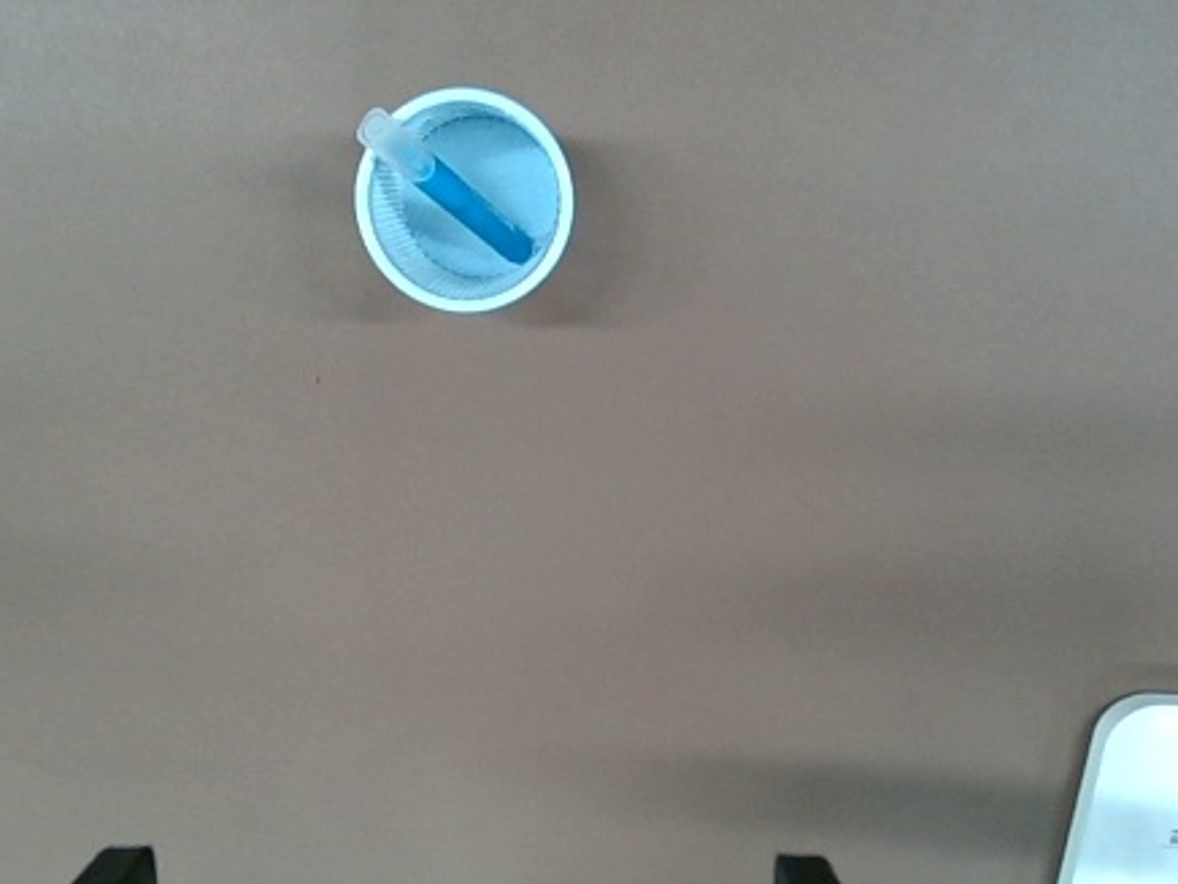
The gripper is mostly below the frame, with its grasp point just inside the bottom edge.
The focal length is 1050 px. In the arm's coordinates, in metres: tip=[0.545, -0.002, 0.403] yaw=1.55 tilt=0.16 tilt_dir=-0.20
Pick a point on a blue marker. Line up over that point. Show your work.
Blue marker: pixel (463, 193)
Going straight down, the gripper lands at: (536, 402)
Offset right in the picture ≈ -0.029 m
Offset up in the picture ≈ 0.106 m
Picture right, in the arm's axes = (cos(yaw), sin(yaw)) = (cos(1.55), sin(1.55)) = (0.021, 1.000)
Picture up, in the arm's axes = (-sin(yaw), cos(yaw)) = (-1.000, 0.021)
Move = offset right · picture right + offset up · picture up = -0.029 · (0.021, 1.000) + 0.106 · (-1.000, 0.021) = (-0.107, -0.027) m
Goal = tip + move = (0.545, -0.002) + (-0.107, -0.027) = (0.438, -0.029) m
Distance to move = √((-0.107)² + (-0.027)²) = 0.110 m
Lined up to begin with (within 0.02 m)? 0.110 ≥ 0.02, so no
